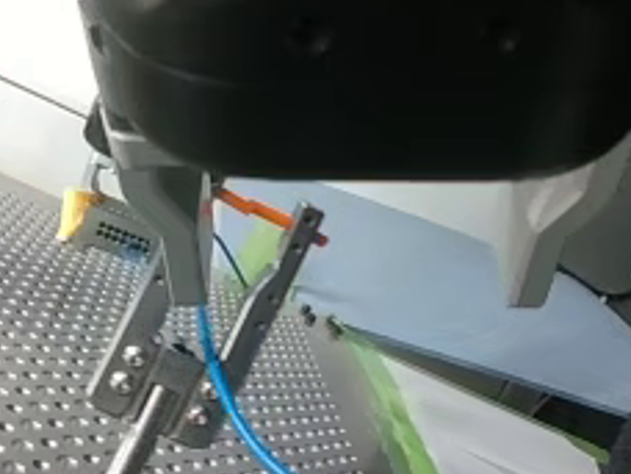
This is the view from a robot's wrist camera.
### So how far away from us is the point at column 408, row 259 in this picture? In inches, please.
About 46.3 in.

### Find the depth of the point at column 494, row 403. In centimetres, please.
About 91.1 cm.

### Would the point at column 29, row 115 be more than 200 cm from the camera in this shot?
Nope.

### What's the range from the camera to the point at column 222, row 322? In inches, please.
About 26.7 in.

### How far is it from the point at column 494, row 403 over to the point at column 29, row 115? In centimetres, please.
About 78.2 cm.

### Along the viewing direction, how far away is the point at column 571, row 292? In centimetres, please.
About 132.6 cm.

